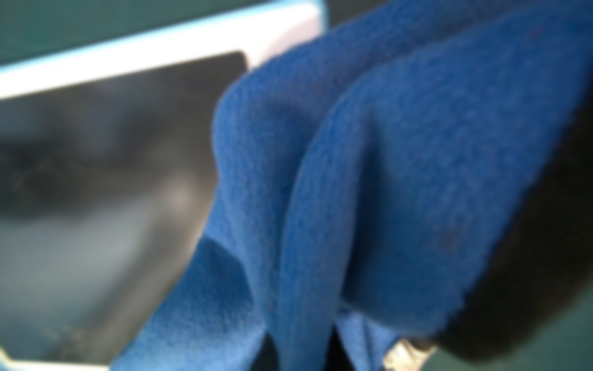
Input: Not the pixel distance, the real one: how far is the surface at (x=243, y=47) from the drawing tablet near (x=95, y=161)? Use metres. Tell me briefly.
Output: Roughly 0.088 m.
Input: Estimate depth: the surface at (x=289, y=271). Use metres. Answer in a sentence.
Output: It's 0.066 m away.
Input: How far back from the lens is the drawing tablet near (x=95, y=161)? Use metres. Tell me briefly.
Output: 0.099 m from the camera.
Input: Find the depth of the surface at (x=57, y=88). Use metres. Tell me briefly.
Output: Looks like 0.092 m.
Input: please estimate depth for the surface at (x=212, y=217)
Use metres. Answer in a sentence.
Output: I'd say 0.093 m.
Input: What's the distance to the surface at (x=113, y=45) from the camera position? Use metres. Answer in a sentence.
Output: The depth is 0.084 m.
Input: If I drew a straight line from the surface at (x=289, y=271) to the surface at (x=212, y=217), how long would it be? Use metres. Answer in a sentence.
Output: I get 0.046 m.
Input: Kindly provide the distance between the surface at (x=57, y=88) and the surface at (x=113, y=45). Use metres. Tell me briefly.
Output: About 0.035 m, straight-line.
